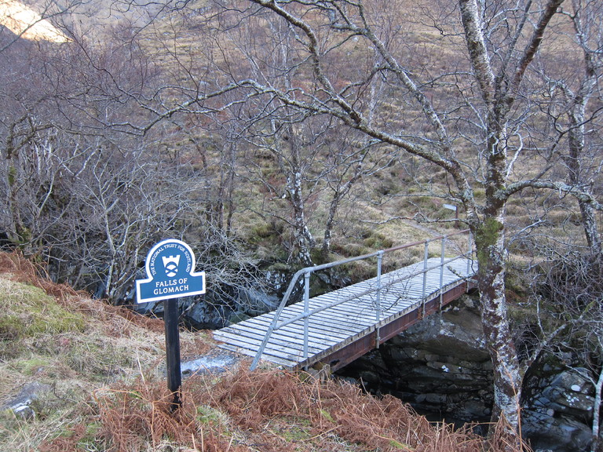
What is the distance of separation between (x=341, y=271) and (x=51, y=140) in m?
9.32

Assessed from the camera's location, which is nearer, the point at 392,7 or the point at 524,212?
the point at 392,7

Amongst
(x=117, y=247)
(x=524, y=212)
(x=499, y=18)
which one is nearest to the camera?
(x=499, y=18)

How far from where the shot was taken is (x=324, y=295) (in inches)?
347

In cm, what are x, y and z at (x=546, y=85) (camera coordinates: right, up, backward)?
(455, 260, -791)

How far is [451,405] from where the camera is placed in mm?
8836

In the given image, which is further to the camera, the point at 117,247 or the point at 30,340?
the point at 117,247

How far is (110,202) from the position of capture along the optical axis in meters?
11.2

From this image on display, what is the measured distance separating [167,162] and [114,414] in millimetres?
12293

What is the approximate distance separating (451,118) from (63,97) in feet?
18.7

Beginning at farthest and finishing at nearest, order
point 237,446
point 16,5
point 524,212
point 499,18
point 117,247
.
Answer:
1. point 524,212
2. point 16,5
3. point 117,247
4. point 499,18
5. point 237,446

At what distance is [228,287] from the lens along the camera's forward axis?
1309 centimetres

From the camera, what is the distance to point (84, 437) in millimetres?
2951

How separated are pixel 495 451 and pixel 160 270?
373 centimetres

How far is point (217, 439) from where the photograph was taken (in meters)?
3.00

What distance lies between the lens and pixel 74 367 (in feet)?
15.0

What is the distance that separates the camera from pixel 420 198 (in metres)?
20.4

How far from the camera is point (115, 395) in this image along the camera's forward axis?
11.6ft

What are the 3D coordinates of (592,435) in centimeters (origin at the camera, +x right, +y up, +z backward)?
(509, -368, -747)

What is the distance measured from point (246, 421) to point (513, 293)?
33.4 feet

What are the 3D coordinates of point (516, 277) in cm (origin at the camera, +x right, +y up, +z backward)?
(579, -139, -1152)

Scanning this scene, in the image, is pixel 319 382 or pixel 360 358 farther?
pixel 360 358

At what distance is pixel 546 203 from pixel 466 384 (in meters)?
9.87
